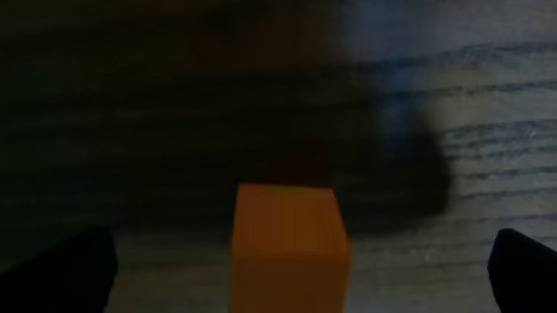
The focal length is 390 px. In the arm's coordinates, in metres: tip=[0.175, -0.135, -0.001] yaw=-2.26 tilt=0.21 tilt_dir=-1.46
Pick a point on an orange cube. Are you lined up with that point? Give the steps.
Orange cube: at (290, 253)
Spot straight below the gripper: (298, 252)
Offset right in the image ≈ -0.003 m
Offset up in the image ≈ 0.009 m
Image right, in the arm's axes = (cos(yaw), sin(yaw)) = (cos(-2.26), sin(-2.26)) = (-0.636, -0.772)
Image up, in the arm's axes = (-sin(yaw), cos(yaw)) = (0.772, -0.636)
Move = offset right × image right + offset up × image up = -0.003 × (-0.636, -0.772) + 0.009 × (0.772, -0.636) = (0.009, -0.003) m
Target = tip + move = (0.175, -0.135) + (0.009, -0.003) = (0.184, -0.138) m
Length of the move = √(0.009² + (-0.003)²) = 0.009 m
Lined up (within 0.02 m)? 0.009 < 0.02, so yes
